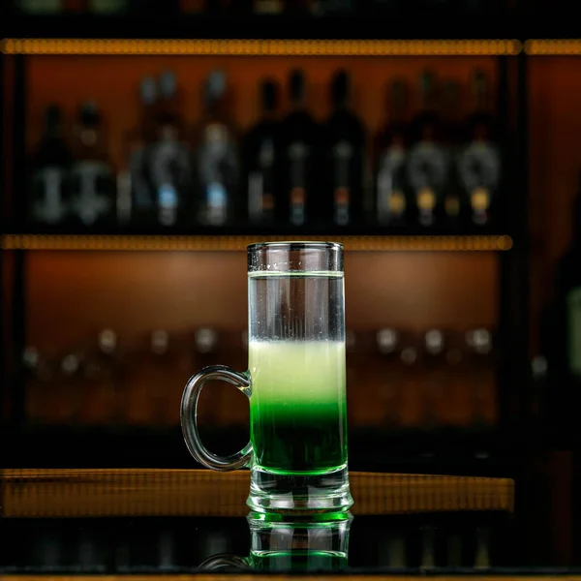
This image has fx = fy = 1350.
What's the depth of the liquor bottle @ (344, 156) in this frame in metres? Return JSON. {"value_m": 2.62}
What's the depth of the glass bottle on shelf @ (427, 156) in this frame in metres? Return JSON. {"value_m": 2.65}
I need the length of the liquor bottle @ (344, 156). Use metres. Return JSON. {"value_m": 0.30}
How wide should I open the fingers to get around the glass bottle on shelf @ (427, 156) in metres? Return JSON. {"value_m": 0.07}
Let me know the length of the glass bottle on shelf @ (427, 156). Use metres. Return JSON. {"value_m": 0.30}
